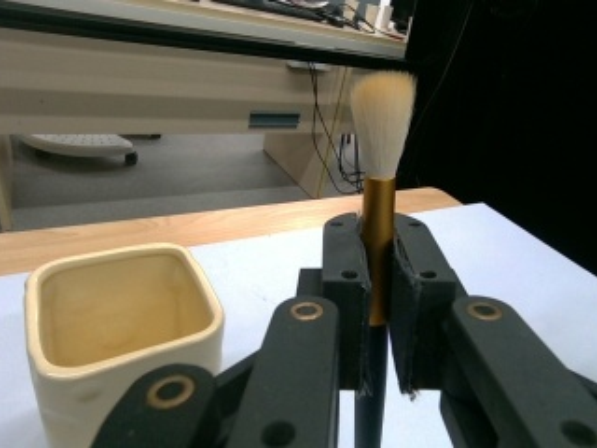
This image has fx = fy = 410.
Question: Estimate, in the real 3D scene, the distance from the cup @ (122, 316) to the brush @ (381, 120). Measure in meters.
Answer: 0.23 metres

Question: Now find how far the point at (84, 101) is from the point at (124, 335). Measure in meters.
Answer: 1.20 metres

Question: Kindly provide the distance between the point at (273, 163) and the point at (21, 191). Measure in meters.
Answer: 1.06 metres

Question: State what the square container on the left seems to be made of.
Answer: It seems to be made of glazed ceramic.

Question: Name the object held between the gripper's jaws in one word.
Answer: Brush

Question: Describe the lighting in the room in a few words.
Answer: Even indoor light, dark right side

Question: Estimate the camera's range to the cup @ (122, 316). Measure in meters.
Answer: 0.26 metres

